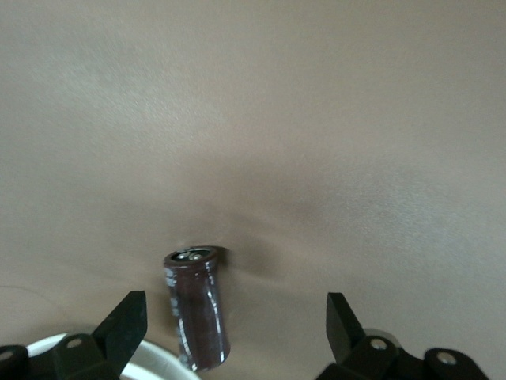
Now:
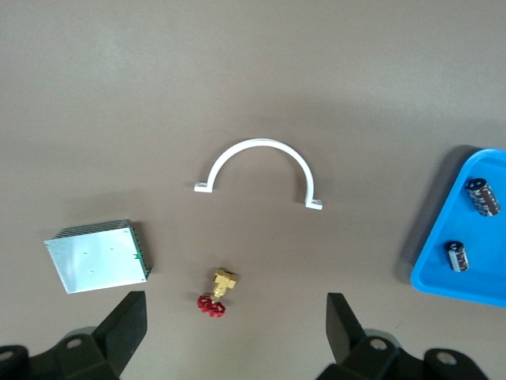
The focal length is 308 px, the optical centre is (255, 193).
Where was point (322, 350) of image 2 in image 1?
out of view
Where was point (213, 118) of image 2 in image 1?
[25, 262]
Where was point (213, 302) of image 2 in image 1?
out of view
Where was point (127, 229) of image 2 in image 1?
out of view
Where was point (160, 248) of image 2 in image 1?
out of view
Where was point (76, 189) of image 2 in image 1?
out of view
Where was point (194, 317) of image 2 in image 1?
out of view
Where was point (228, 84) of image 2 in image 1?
[81, 197]
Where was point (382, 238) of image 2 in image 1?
out of view
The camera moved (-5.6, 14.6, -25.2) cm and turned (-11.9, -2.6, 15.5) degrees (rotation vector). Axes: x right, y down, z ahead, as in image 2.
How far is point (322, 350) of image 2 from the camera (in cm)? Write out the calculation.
Same point in image 1: out of view, so can't triangulate
Depth ≈ 61.2 cm
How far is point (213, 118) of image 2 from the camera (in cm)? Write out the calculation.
Same point in image 1: (25, 262)
Lens distortion: small
Corrected for the turn = (25, 262) rotated by (11.9, 2.6, -15.5) degrees = (71, 249)
Disparity in x = 71 − 213 = -142 px
Pixels from centre = 71 − 255 = -184 px
Depth = (focal length × move right − pixels from centre × move ahead) ÷ disparity = (308 × (-5.6) − (-184) × (-25.2)) ÷ (-142) = (-1724.8 − 4636.8) ÷ (-142) = -6361.6 ÷ (-142) = 44.8 cm
